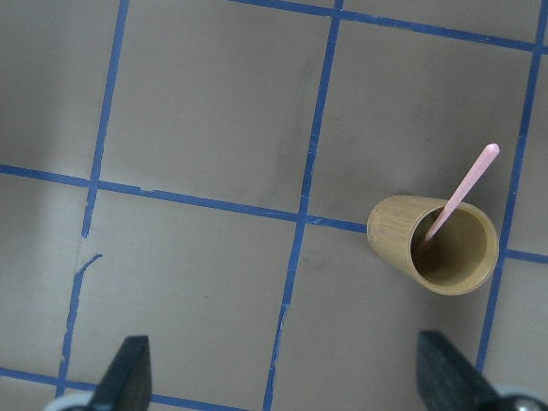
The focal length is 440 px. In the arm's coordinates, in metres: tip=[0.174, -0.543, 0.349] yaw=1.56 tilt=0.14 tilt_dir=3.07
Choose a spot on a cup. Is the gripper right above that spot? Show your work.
Cup: pixel (458, 259)
Going straight down, the gripper lands at: (259, 245)
Error right in the image ≈ 0.193 m
Error up in the image ≈ -0.009 m
Image right, in the arm's axes = (cos(yaw), sin(yaw)) = (cos(1.56), sin(1.56)) = (0.011, 1.000)
Image up, in the arm's axes = (-sin(yaw), cos(yaw)) = (-1.000, 0.011)
Move = error right × image right + error up × image up = 0.193 × (0.011, 1.000) + (-0.009) × (-1.000, 0.011) = (0.011, 0.193) m
Target = tip + move = (0.174, -0.543) + (0.011, 0.193) = (0.185, -0.350) m
Distance to move = √(0.011² + 0.193²) = 0.193 m
Lined up (within 0.02 m)? 0.193 ≥ 0.02, so no
